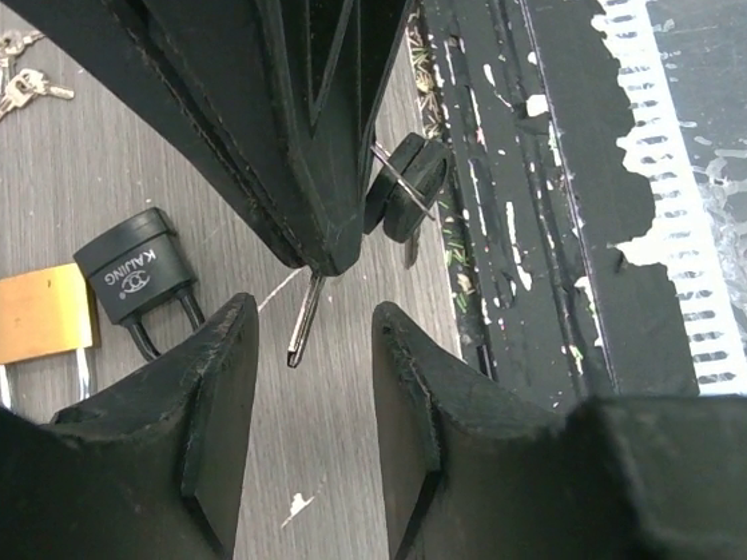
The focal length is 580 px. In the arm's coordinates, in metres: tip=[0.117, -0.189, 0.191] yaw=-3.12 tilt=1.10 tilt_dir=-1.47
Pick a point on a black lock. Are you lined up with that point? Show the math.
Black lock: at (132, 262)
Where the gripper would land, going straight down: (363, 344)
Gap right in the image: about -0.125 m
Gap up in the image: about 0.044 m
Image right, in the arm's axes = (cos(yaw), sin(yaw)) = (cos(-3.12), sin(-3.12)) = (-1.000, -0.022)
Image up, in the arm's axes = (-sin(yaw), cos(yaw)) = (0.022, -1.000)
Move = gap right * image right + gap up * image up = -0.125 * (-1.000, -0.022) + 0.044 * (0.022, -1.000) = (0.126, -0.041) m
Target = tip + move = (0.117, -0.189) + (0.126, -0.041) = (0.243, -0.230) m
Distance to move = sqrt(0.126^2 + (-0.041)^2) = 0.133 m
Lined up (within 0.02 m)? 0.133 >= 0.02, so no
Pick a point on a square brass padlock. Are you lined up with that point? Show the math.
Square brass padlock: at (38, 302)
Where the gripper would land, going straight down: (363, 344)
Gap right in the image: about -0.187 m
Gap up in the image: about 0.023 m
Image right, in the arm's axes = (cos(yaw), sin(yaw)) = (cos(-3.12), sin(-3.12)) = (-1.000, -0.022)
Image up, in the arm's axes = (-sin(yaw), cos(yaw)) = (0.022, -1.000)
Move = gap right * image right + gap up * image up = -0.187 * (-1.000, -0.022) + 0.023 * (0.022, -1.000) = (0.188, -0.019) m
Target = tip + move = (0.117, -0.189) + (0.188, -0.019) = (0.305, -0.208) m
Distance to move = sqrt(0.188^2 + (-0.019)^2) = 0.189 m
Lined up (within 0.02 m)? 0.189 >= 0.02, so no
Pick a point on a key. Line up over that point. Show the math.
Key: at (18, 91)
Where the gripper would land, going straight down: (363, 344)
Gap right in the image: about -0.223 m
Gap up in the image: about 0.163 m
Image right, in the arm's axes = (cos(yaw), sin(yaw)) = (cos(-3.12), sin(-3.12)) = (-1.000, -0.022)
Image up, in the arm's axes = (-sin(yaw), cos(yaw)) = (0.022, -1.000)
Move = gap right * image right + gap up * image up = -0.223 * (-1.000, -0.022) + 0.163 * (0.022, -1.000) = (0.227, -0.158) m
Target = tip + move = (0.117, -0.189) + (0.227, -0.158) = (0.344, -0.347) m
Distance to move = sqrt(0.227^2 + (-0.158)^2) = 0.277 m
Already lined up (within 0.02 m)? 0.277 >= 0.02, so no
